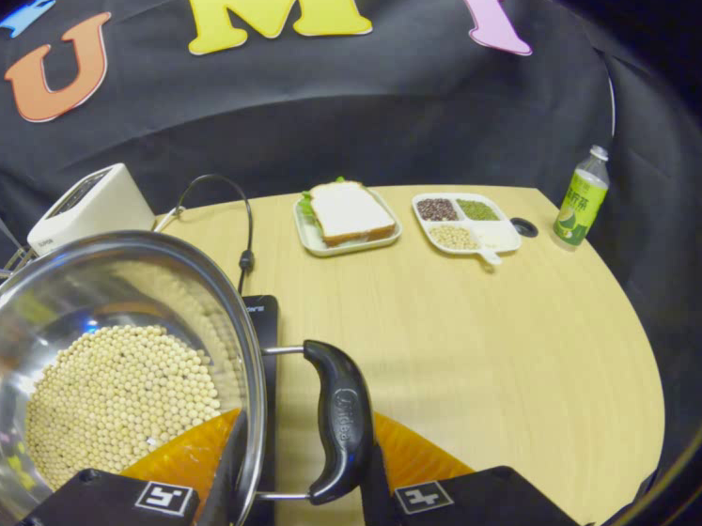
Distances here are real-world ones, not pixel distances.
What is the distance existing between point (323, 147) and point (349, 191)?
0.647ft

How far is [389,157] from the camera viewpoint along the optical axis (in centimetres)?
65.7

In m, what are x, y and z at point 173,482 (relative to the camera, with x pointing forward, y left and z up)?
(0.056, 0.050, -0.074)

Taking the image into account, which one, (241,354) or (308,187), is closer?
(241,354)

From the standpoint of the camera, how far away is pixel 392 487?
67 mm

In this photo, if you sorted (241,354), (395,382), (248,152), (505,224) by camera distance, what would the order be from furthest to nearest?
(248,152), (505,224), (395,382), (241,354)

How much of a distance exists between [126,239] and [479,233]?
0.462 meters

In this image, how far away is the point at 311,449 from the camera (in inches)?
8.79

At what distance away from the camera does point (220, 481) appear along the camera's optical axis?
63mm

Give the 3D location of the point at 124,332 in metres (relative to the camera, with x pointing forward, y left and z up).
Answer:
(0.180, 0.173, -0.058)

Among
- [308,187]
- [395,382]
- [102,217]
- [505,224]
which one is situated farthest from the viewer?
[308,187]

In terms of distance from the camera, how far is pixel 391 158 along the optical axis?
0.660 metres

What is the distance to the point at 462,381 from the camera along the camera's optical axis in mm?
289

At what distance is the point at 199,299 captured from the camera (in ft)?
0.539

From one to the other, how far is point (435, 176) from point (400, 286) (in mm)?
450

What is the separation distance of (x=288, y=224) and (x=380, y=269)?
183 mm

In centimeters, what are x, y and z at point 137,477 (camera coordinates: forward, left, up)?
(5.2, 6.2, -7.4)

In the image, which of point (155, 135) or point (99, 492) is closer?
point (99, 492)

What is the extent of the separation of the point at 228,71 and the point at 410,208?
45.9 cm

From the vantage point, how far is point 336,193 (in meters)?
0.488

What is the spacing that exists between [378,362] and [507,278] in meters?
0.240

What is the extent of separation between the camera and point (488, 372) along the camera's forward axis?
0.295 m
